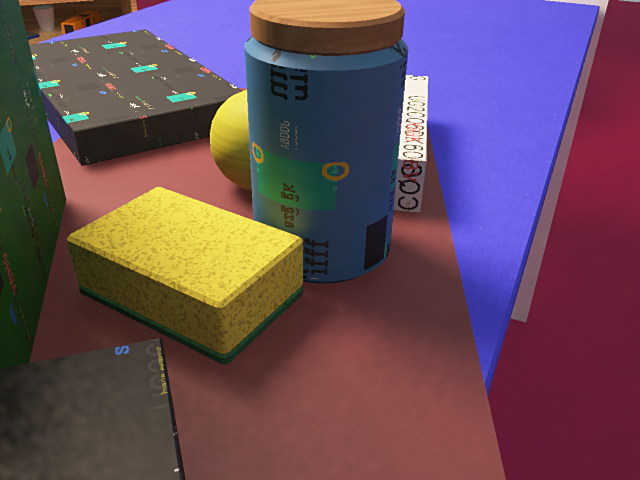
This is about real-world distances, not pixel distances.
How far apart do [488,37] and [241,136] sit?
20.68 inches

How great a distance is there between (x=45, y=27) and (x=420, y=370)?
2243 millimetres

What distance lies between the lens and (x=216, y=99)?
514 millimetres

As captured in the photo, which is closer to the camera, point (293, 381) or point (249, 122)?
point (293, 381)

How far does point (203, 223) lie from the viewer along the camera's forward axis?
1.087 feet

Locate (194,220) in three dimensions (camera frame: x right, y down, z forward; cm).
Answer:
(-6.8, -1.1, 33.4)

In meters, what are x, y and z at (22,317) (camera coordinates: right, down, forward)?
(-0.140, 0.037, 0.291)

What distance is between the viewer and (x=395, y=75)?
29.6 cm

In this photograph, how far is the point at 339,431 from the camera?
0.863 ft

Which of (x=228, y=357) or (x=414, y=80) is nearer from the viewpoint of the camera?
(x=228, y=357)

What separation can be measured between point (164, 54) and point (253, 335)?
0.409 m

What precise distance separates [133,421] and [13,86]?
22.7cm

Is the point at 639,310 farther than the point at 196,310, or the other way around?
the point at 639,310

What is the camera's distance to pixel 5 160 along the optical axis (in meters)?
0.293

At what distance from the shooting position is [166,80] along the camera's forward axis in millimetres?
553

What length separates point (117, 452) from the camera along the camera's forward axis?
164 millimetres

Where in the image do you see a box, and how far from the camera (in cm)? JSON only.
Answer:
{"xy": [125, 94], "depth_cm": 52.1}

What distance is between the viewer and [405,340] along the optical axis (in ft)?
1.023
